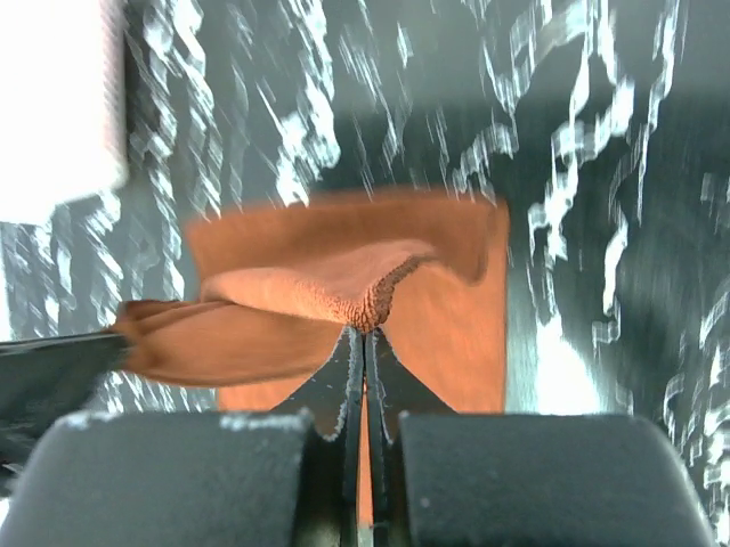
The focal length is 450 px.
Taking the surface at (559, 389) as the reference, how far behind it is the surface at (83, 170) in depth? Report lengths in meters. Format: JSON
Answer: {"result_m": 0.108}
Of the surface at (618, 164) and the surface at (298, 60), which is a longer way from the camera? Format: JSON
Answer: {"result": "surface at (298, 60)"}
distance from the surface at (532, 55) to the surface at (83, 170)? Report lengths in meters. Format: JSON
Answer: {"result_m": 0.417}
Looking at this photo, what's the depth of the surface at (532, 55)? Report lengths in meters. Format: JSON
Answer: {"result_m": 0.303}
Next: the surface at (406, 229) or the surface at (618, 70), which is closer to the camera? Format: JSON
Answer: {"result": "surface at (618, 70)"}
